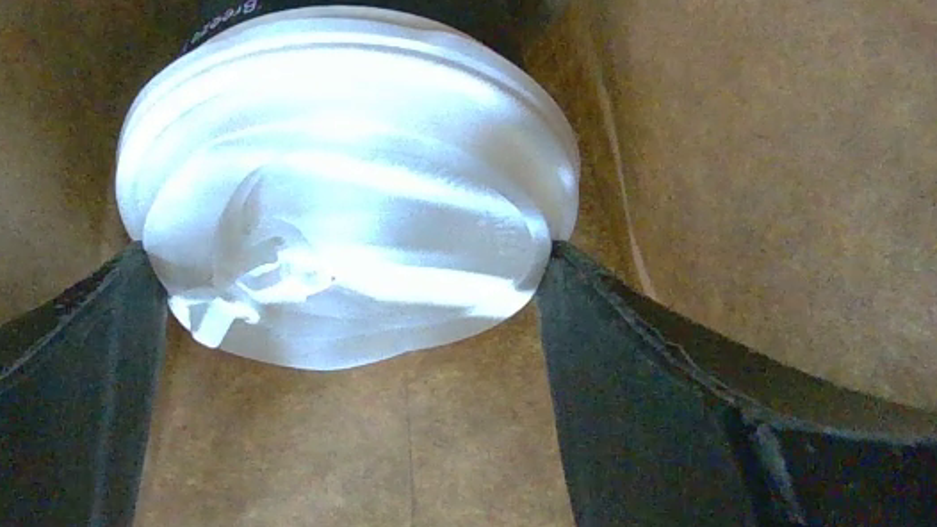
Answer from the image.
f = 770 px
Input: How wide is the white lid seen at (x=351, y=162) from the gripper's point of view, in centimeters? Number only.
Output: 8.0
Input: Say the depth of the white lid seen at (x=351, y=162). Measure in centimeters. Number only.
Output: 12.5
